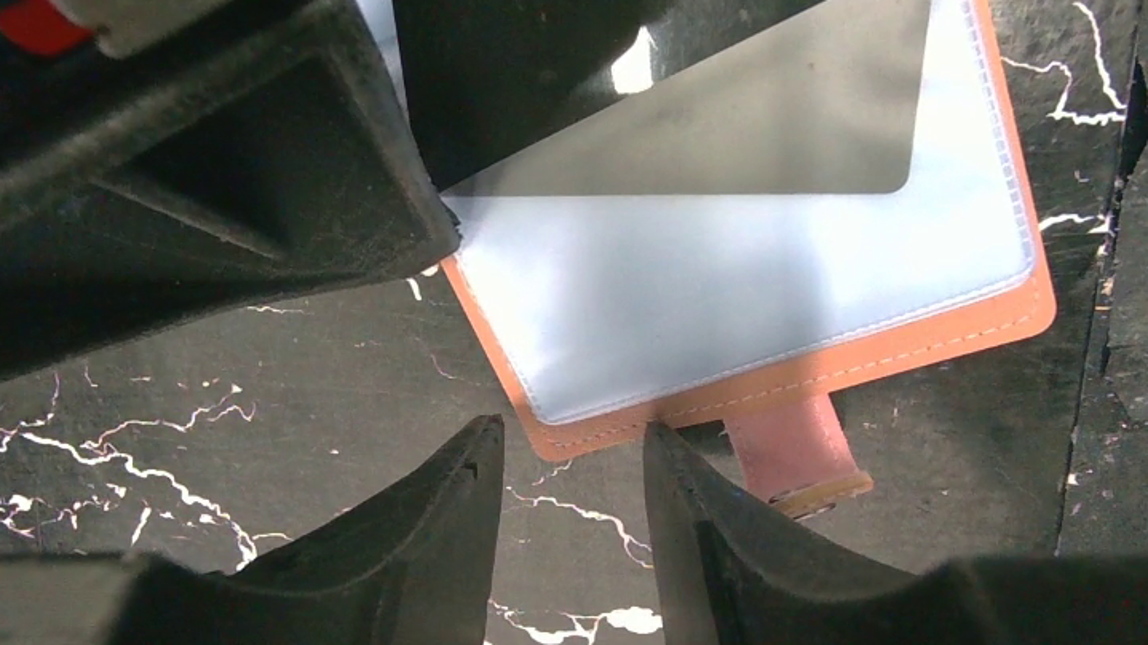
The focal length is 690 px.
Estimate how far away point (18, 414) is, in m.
0.197
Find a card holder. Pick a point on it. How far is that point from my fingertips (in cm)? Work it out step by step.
Where the fingertips would meet: at (568, 436), depth ≈ 14.9 cm
Card holder: at (688, 291), depth ≈ 12.8 cm
Forward = object depth - fingertip depth = 12.8 - 14.9 = -2.1 cm
Right of the fingertips ≈ 2.3 cm
Down from the fingertips ≈ -2.9 cm
Straight-line distance = sqrt(forward^2 + right^2 + down^2) = sqrt((-2.1)^2 + 2.3^2 + (-2.9)^2) = 4.3 cm
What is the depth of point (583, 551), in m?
0.169
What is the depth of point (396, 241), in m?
0.104
